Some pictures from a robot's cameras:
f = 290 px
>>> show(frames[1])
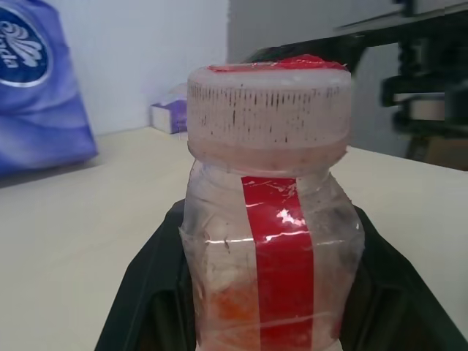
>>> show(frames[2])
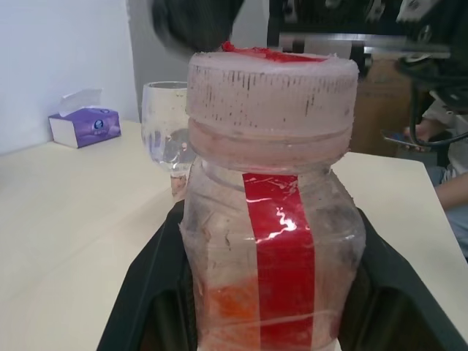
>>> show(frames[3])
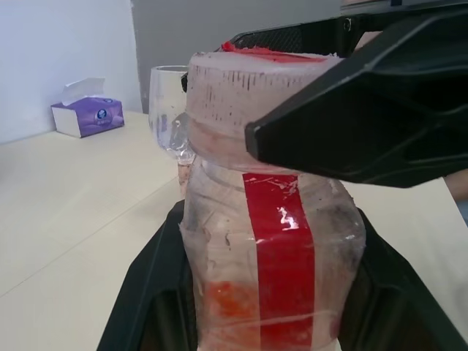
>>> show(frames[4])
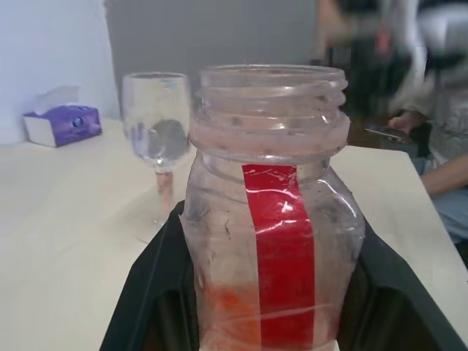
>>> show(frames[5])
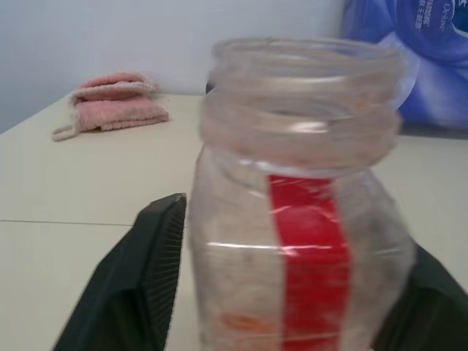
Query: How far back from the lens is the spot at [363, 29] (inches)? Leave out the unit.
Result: 15.6
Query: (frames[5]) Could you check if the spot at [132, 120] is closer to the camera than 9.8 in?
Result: No
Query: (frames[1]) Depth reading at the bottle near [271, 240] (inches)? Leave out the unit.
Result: 2.2
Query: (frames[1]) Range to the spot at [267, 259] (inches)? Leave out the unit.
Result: 2.3
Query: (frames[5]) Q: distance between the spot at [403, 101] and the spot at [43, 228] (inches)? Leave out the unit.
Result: 17.9
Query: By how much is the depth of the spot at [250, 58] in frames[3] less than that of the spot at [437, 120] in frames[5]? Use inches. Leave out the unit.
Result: 14.1
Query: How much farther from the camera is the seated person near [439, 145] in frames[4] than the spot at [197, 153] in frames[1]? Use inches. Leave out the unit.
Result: 36.6
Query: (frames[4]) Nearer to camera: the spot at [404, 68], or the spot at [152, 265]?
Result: spot at [152, 265]
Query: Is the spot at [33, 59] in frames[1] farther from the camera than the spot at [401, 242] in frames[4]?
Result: Yes
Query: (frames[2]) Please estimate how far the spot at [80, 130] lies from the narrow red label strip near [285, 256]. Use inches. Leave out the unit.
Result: 25.6
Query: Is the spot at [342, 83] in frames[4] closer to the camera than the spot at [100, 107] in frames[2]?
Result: Yes
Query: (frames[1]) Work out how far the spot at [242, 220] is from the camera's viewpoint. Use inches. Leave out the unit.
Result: 2.3
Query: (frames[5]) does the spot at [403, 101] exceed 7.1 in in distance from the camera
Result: Yes
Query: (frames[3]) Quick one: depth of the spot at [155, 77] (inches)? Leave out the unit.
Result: 9.9
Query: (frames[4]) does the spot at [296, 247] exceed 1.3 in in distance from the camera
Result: Yes
